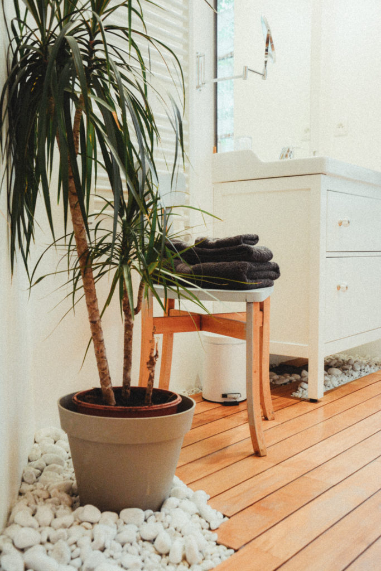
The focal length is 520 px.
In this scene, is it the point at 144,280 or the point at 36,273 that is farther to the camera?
the point at 36,273

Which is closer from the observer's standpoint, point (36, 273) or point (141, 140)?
point (141, 140)

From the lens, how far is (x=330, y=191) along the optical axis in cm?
211

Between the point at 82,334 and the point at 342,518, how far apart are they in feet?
3.33

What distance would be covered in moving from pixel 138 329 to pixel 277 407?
2.08 ft

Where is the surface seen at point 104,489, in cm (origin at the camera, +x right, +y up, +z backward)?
(-19, -45, -115)

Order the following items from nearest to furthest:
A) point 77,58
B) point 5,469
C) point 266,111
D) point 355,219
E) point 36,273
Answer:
1. point 77,58
2. point 5,469
3. point 36,273
4. point 355,219
5. point 266,111

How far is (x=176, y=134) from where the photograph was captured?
110 centimetres

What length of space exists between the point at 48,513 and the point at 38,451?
0.40 meters

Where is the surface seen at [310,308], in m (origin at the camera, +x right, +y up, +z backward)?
(0.48, -0.09, -2.11)

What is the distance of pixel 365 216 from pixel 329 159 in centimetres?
44

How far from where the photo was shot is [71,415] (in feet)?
3.75

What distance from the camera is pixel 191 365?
2.29m

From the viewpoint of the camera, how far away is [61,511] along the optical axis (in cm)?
115

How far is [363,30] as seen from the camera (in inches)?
111

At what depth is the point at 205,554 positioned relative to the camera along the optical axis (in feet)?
3.43

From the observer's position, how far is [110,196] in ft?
6.28

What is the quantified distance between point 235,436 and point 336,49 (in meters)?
2.20

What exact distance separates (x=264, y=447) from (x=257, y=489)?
0.79 feet

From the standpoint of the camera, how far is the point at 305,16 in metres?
2.75

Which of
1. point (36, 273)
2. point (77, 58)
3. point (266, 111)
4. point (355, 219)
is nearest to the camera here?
point (77, 58)

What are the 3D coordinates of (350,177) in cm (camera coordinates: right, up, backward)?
(67, 45, -220)
